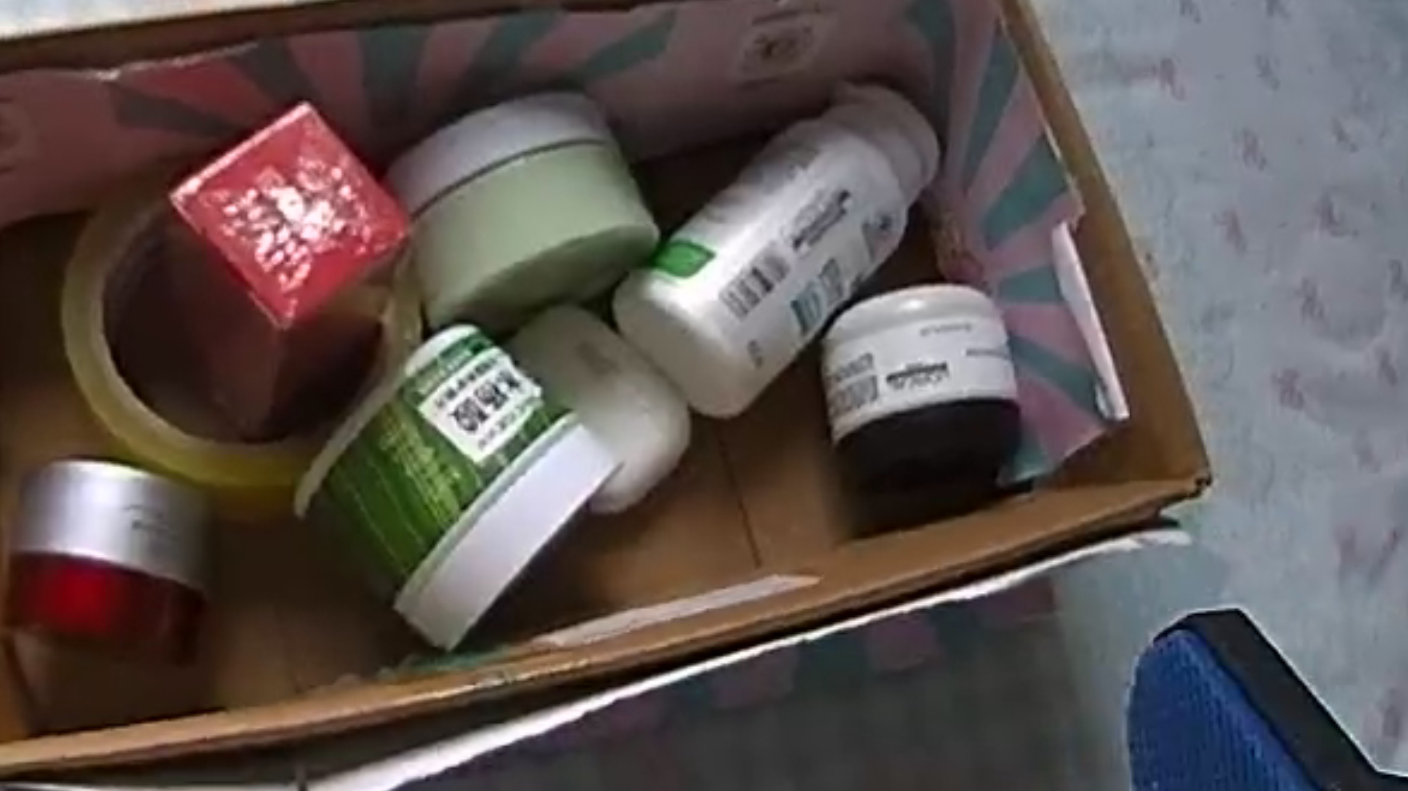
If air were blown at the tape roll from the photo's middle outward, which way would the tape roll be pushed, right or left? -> Left
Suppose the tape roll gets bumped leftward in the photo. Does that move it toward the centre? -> No
